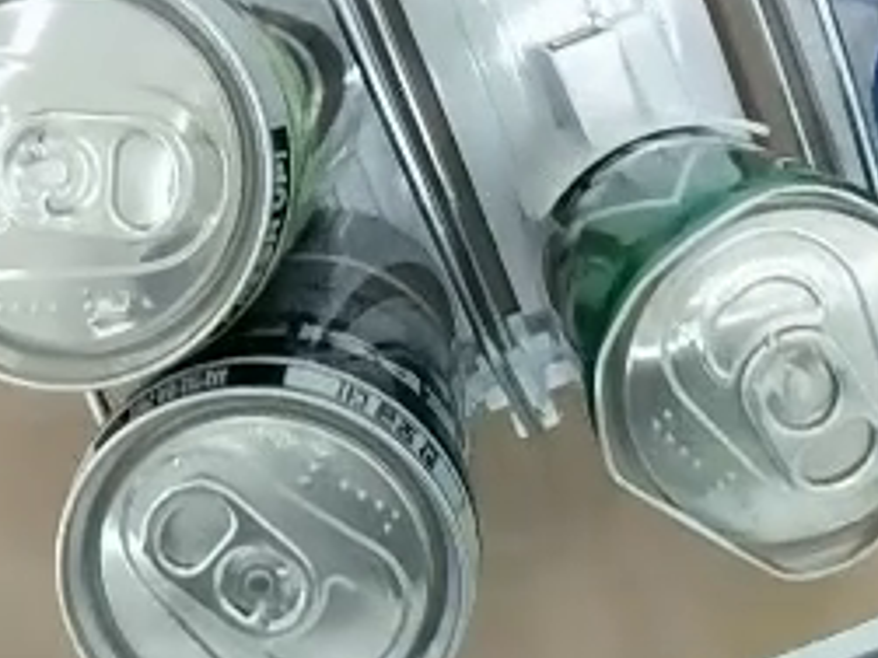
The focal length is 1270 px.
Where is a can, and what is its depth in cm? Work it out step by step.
Pixel: (778, 344)
Endpoints: (658, 505), (840, 186)
Span in pixels = sqrt((840 - 658)^2 + (505 - 186)^2) = 367 px
True span ≈ 4.6 cm
Distance from the camera = focal length * true span / span in pixels = 1270 * 4.6 / 367 = 15.9 cm
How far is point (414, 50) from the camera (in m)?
0.274
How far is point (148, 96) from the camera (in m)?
0.144
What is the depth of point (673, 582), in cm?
31.5
